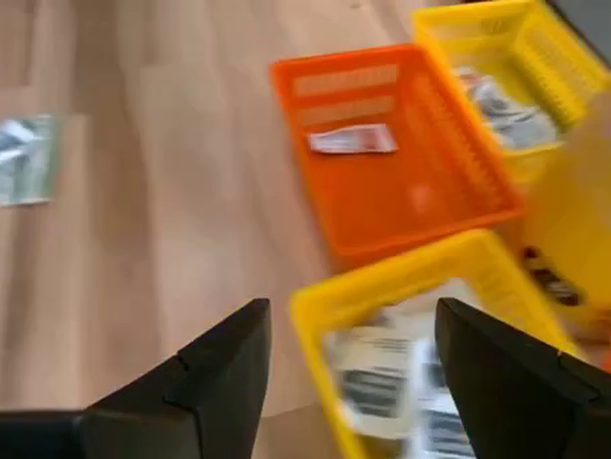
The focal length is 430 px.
The lateral shift required before the jaws line up with the orange basket located at column 398, row 199 is five centimetres right.
The z-distance from the camera to the yellow basket located at column 332, row 304 is twenty-two centimetres.
The along-axis distance from the fingertips to the orange basket located at column 398, row 199 works out to twenty centimetres.
